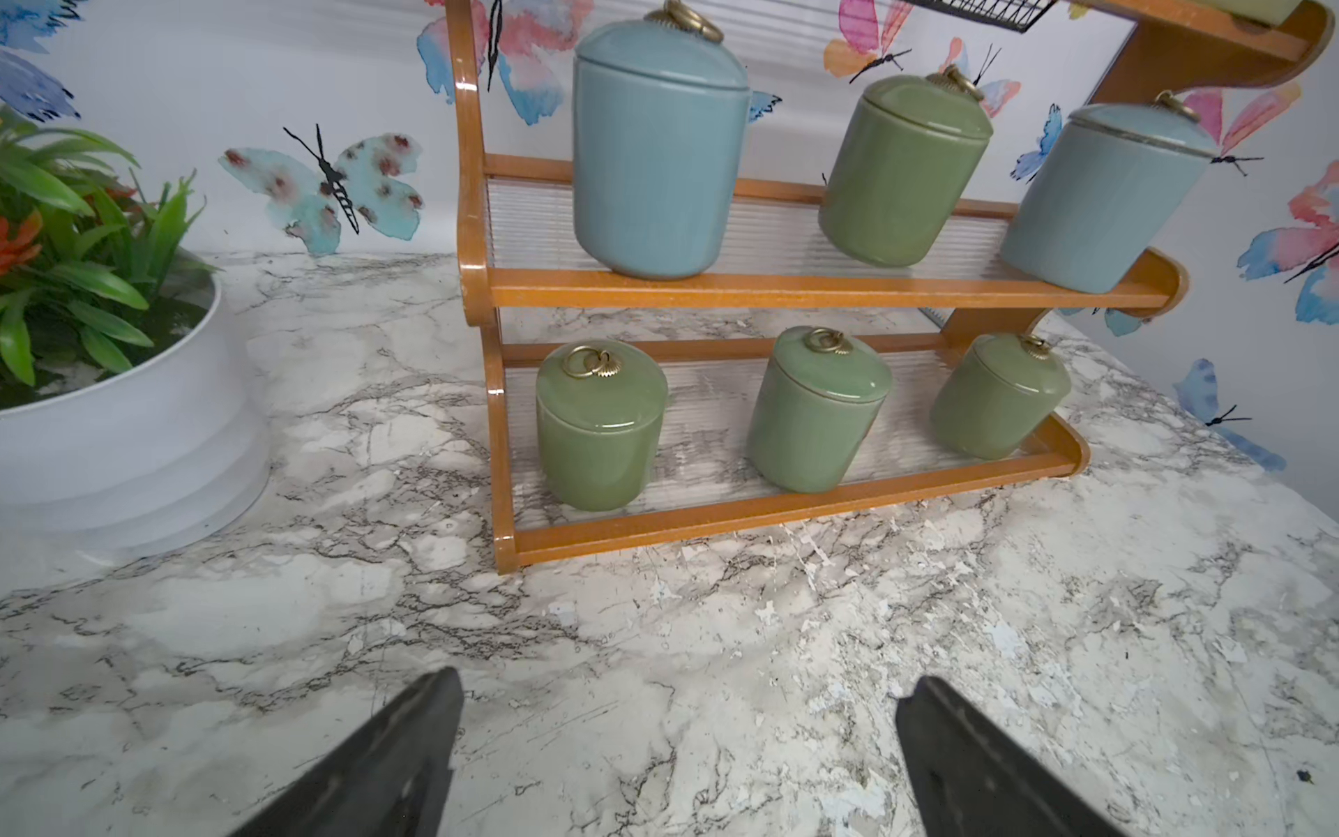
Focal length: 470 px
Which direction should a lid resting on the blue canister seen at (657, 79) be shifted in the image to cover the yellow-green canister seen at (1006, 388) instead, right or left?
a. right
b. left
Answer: a.
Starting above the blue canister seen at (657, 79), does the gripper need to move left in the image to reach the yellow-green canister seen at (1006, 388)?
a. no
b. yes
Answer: a.
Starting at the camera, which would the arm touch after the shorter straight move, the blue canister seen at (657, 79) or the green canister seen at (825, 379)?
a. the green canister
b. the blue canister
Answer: b.
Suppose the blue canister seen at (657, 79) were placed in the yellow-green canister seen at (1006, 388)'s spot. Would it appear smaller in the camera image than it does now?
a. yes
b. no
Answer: a.
